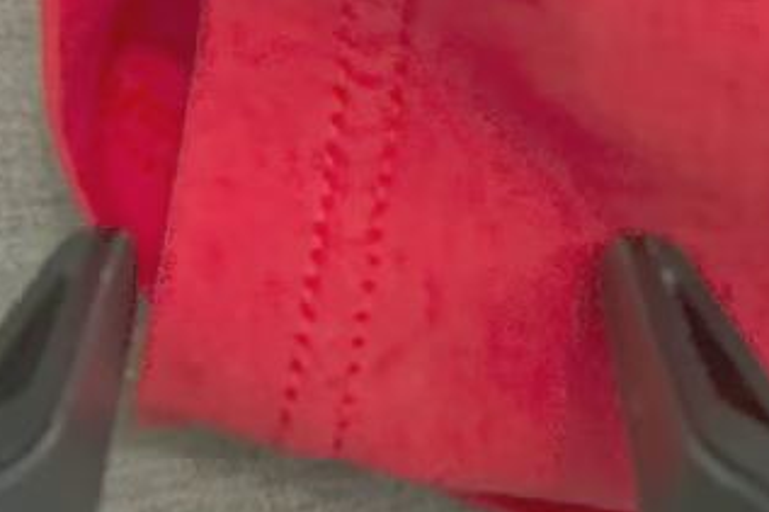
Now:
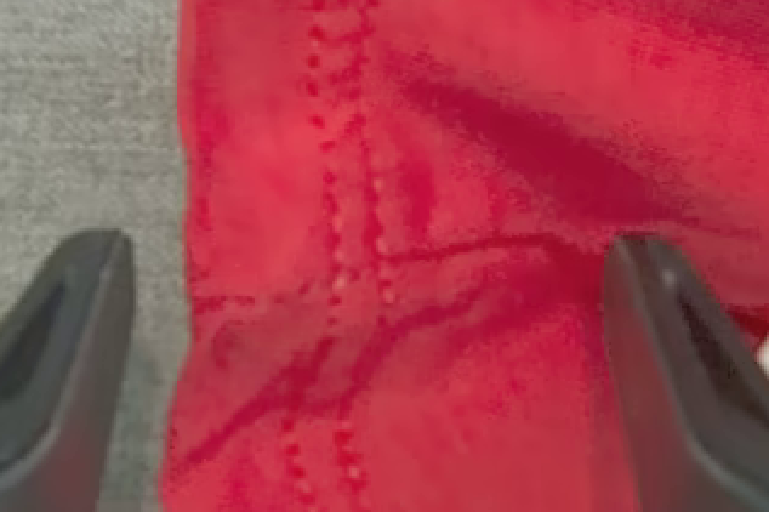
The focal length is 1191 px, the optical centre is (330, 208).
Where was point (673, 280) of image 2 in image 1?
on the gripper
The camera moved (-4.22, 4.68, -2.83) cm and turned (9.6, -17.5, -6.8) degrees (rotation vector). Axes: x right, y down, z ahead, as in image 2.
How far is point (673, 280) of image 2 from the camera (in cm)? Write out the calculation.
Match in image 1: it moves with the camera, so can't triangulate
Depth by eye: about 9.6 cm
